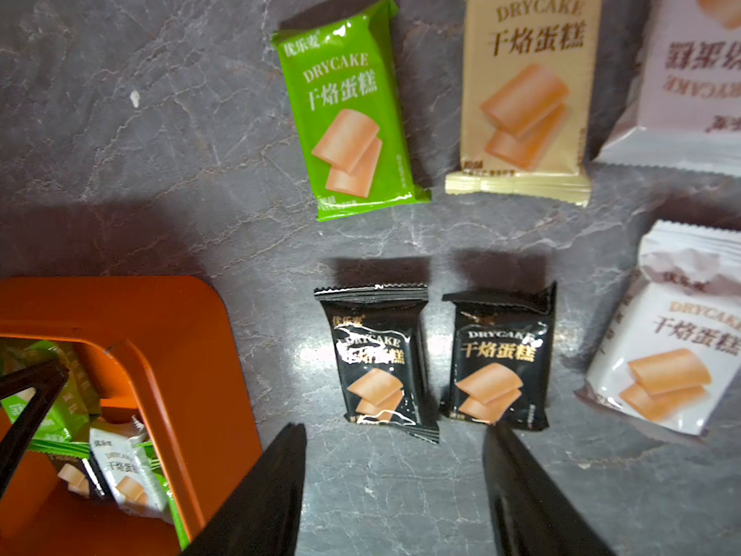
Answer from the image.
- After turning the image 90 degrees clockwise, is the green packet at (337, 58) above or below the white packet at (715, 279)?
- Above
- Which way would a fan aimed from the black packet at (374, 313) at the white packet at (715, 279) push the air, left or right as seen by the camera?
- Right
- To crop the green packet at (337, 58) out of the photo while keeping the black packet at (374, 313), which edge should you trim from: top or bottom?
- Top
